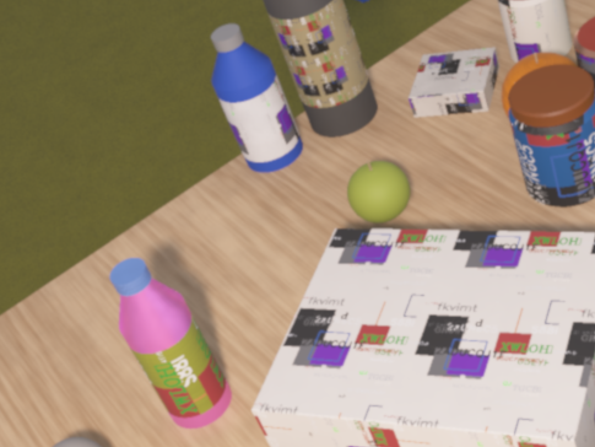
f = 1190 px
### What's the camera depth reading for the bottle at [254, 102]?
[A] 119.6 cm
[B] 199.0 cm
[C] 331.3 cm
A

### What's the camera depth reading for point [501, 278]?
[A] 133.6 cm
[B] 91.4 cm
B

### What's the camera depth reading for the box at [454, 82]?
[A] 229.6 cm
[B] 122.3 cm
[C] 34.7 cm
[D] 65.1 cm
B

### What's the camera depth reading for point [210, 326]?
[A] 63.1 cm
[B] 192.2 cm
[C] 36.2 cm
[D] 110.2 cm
D

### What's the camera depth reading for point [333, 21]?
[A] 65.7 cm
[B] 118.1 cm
B

